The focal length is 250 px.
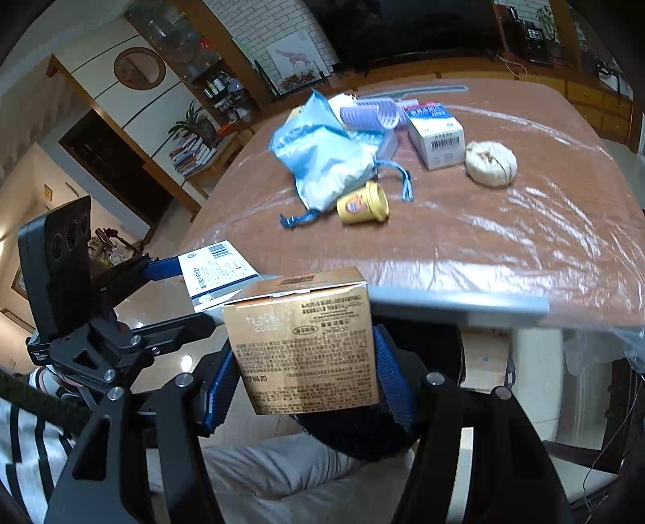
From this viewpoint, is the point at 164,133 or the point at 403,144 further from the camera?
the point at 164,133

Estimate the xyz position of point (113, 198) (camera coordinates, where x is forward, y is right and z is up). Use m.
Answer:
(2.356, -2.566, 0.964)

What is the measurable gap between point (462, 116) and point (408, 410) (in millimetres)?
363

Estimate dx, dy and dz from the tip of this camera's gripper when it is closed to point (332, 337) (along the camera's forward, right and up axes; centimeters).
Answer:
(-3.8, 0.7, 1.2)

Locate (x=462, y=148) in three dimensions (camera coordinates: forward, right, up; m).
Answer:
(0.194, 0.152, 0.125)

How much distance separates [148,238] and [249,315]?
365.1 cm

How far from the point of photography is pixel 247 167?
1.426 feet

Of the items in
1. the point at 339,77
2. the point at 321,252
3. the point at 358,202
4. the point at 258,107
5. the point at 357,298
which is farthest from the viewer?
the point at 258,107

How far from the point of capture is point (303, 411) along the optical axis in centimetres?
9.9

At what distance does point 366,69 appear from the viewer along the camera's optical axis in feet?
4.24

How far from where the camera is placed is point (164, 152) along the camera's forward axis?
1.55 metres

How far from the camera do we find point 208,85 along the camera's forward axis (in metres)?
1.71

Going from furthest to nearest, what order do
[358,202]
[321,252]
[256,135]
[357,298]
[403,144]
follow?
[256,135]
[403,144]
[321,252]
[358,202]
[357,298]

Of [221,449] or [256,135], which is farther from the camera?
[256,135]

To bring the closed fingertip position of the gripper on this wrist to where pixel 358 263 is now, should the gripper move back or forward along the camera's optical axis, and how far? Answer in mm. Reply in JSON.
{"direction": "forward", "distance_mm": 82}

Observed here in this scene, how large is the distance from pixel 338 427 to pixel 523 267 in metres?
0.26

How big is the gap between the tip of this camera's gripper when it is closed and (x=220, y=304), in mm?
60

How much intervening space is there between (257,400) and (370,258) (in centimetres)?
14.9

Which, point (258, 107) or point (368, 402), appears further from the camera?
point (258, 107)

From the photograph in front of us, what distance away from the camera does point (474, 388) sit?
376 mm

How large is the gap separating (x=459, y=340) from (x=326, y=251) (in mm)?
183

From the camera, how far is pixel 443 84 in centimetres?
31.0

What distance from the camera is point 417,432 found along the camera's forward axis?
0.195 feet

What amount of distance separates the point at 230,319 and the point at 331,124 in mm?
226

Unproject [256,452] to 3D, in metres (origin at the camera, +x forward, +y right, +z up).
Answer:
(0.296, -0.083, -0.271)

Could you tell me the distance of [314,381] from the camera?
0.10m

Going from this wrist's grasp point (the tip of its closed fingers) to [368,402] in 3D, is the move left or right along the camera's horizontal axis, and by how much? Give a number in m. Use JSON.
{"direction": "right", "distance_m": 0.024}
